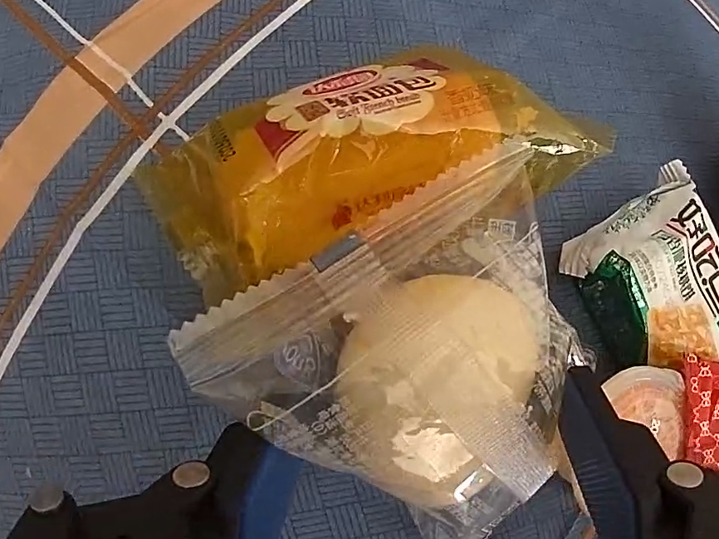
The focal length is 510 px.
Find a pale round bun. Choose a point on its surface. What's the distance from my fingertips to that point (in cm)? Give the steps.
Where the fingertips would meet: pixel (431, 378), depth ≈ 13.1 cm
Pale round bun: pixel (441, 351), depth ≈ 9.8 cm
Ahead = object depth − fingertip depth = 9.8 − 13.1 = -3.3 cm
Right of the fingertips ≈ 0.2 cm
Down from the fingertips ≈ -1.4 cm
Straight-line distance = √(ahead² + right² + down²) = √((-3.3)² + 0.2² + (-1.4)²) = 3.6 cm
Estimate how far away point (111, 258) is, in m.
0.12
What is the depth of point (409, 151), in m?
0.10
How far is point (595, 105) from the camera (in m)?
0.19
